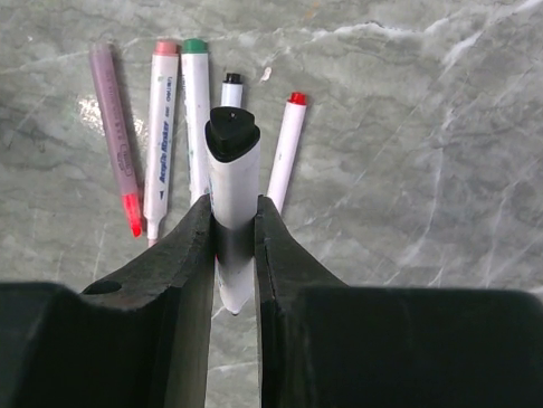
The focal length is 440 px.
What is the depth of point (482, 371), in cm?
3.0
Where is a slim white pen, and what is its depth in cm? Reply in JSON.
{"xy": [164, 65], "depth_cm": 21.6}
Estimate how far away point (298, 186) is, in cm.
23.0
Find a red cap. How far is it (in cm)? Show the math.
Position in the image: (129, 201)
Edge pixels: (129, 195), (135, 236)
Span in the image = √((135 − 129)² + (236 − 195)²) = 41 px
True span ≈ 2.4 cm
Depth = focal length × true span ÷ span in the image = 440 × 2.4 ÷ 41 = 25.8 cm
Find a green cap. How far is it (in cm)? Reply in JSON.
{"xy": [191, 45], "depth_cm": 21.3}
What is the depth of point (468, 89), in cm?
20.9
